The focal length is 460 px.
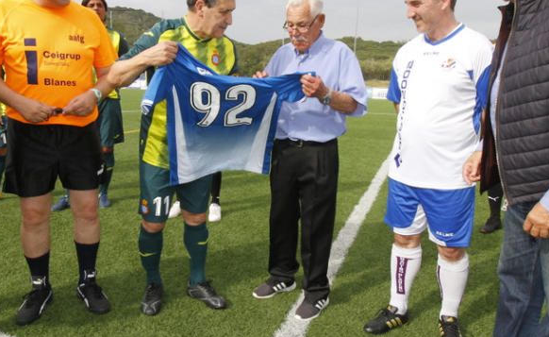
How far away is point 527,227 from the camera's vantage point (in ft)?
6.57

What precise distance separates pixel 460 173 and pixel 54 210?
4.81 m

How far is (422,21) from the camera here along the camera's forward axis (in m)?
2.83

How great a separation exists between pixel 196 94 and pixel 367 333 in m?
2.06

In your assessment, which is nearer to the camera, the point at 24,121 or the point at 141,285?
the point at 24,121

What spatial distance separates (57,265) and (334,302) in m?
2.52

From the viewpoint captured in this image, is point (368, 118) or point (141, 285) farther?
point (368, 118)

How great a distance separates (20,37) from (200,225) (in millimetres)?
1764

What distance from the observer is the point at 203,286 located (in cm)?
364

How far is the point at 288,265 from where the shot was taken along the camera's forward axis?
3.76m

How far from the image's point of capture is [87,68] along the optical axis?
3.06 m

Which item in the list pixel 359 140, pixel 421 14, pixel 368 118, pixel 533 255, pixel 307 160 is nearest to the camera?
pixel 533 255

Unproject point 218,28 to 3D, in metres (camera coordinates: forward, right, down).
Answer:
(3.10, -0.38, -0.95)

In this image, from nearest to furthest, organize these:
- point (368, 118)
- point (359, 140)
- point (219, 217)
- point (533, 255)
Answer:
point (533, 255) → point (219, 217) → point (359, 140) → point (368, 118)

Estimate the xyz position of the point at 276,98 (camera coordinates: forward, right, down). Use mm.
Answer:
(3308, 16, -506)

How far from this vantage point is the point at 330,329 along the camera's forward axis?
3259 millimetres

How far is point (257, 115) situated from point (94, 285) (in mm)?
1801

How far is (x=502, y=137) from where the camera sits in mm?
2152

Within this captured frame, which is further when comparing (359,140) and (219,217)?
(359,140)

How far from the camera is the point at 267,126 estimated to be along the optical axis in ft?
11.3

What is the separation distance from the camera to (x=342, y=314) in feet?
11.4

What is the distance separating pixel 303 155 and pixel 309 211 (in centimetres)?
43

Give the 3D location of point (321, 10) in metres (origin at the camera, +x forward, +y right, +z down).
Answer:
(3.13, 0.32, -1.08)
